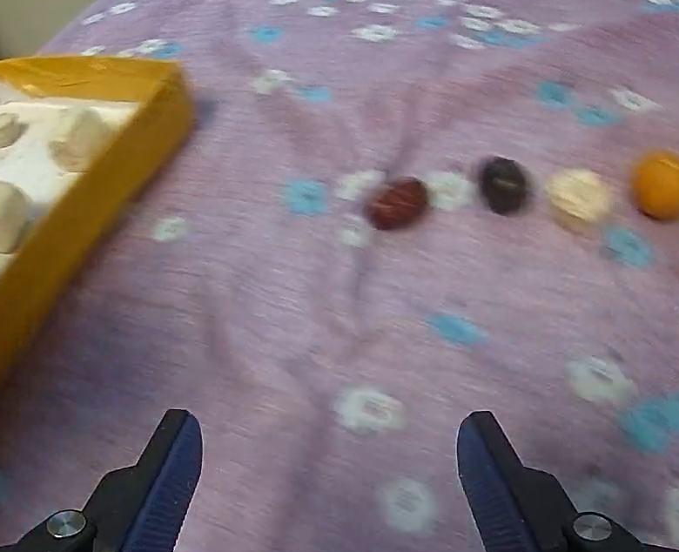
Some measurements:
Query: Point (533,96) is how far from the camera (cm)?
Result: approximately 27.3 cm
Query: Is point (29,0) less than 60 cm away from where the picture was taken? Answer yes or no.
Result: no
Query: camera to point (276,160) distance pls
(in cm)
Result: approximately 27.1 cm
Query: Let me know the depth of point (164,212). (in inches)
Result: approximately 10.4 in
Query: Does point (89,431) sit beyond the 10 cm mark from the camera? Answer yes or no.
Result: yes
